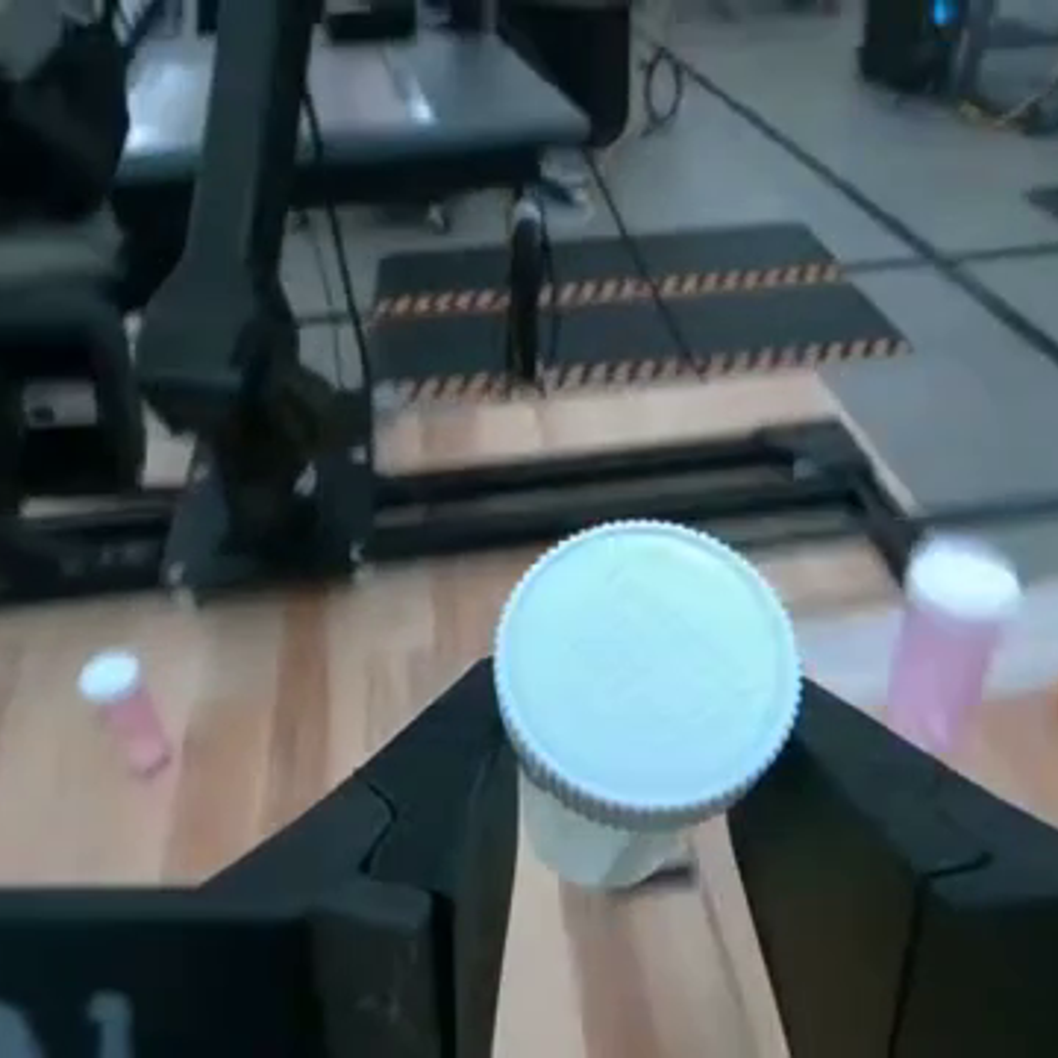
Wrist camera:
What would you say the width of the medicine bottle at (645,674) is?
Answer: 2.7 cm.
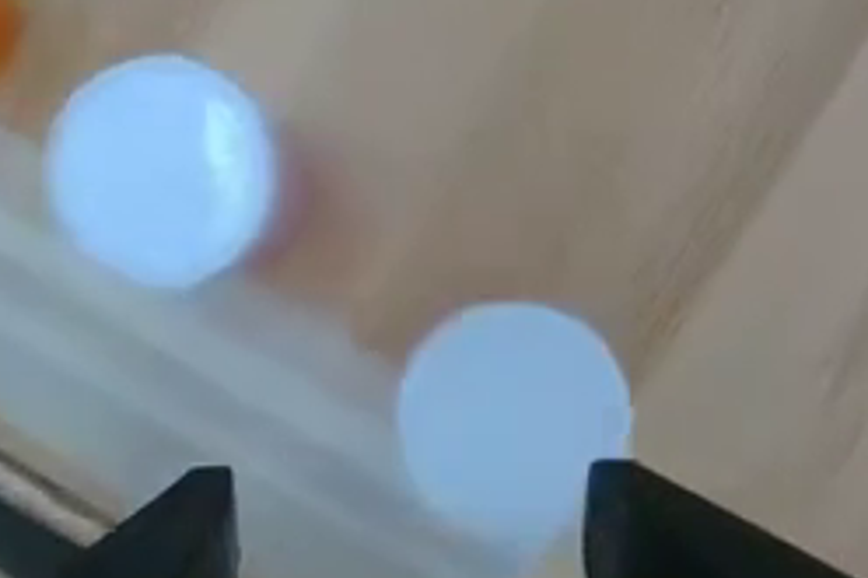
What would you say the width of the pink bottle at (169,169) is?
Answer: 2.7 cm.
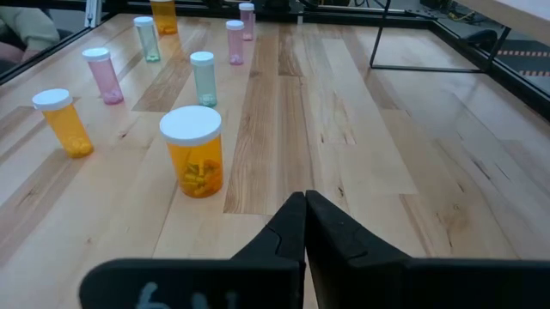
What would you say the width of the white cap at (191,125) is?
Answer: 4.4 cm.
